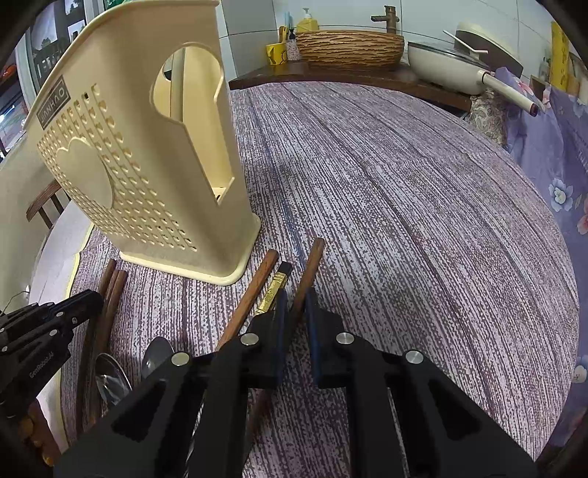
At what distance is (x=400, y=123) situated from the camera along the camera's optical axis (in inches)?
10.47

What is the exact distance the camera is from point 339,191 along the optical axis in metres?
0.18

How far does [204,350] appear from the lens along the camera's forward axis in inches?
4.44

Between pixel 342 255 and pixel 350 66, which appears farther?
pixel 350 66

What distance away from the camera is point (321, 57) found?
1.738 feet

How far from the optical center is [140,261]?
0.15m

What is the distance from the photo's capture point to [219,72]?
8.2 centimetres

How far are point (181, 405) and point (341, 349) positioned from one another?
5.5 cm

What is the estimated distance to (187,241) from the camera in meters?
0.11

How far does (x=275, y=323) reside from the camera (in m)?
0.09

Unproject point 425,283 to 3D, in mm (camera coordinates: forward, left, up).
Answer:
(124, -83, -29)

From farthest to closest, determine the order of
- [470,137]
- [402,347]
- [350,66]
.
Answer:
[350,66], [470,137], [402,347]

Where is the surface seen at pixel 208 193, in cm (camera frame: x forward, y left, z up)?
(9.8, 4.0, 2.0)

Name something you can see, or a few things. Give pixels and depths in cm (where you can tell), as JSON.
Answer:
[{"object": "round table", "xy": [404, 184], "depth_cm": 18.3}, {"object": "gold band", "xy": [274, 291]}, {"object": "white pan", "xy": [448, 66]}, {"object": "brown chopstick", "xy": [254, 294], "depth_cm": 13.0}, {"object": "yellow cup", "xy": [276, 53], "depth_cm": 72.3}, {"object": "woven basket", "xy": [349, 44]}]

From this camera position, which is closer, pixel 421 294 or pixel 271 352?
pixel 271 352

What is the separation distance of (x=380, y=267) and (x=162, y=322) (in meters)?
0.15

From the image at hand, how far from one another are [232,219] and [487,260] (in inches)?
7.27

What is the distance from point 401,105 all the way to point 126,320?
0.47 metres
